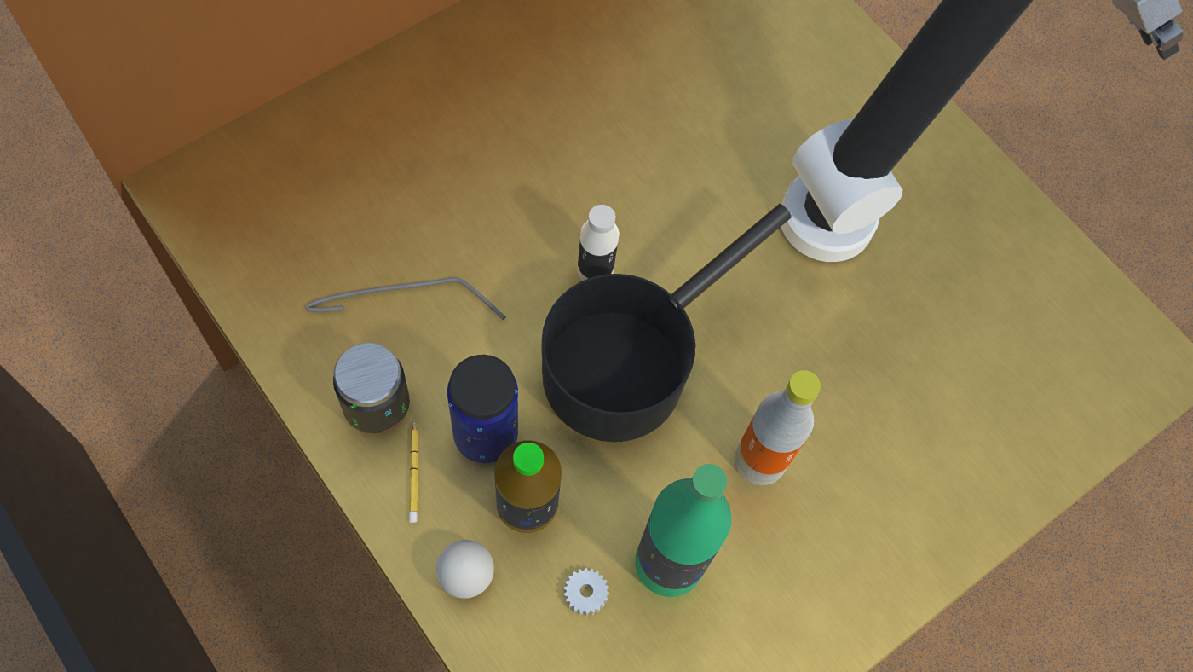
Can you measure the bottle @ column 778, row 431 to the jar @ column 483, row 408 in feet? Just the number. 1.0
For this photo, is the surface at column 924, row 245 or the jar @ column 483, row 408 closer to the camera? jar @ column 483, row 408
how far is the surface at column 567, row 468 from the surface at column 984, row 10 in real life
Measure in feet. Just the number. 2.1
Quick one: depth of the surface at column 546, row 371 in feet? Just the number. 4.2
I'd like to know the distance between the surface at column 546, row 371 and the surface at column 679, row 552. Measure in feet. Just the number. 0.9
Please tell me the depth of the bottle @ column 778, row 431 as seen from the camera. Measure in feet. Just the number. 3.9
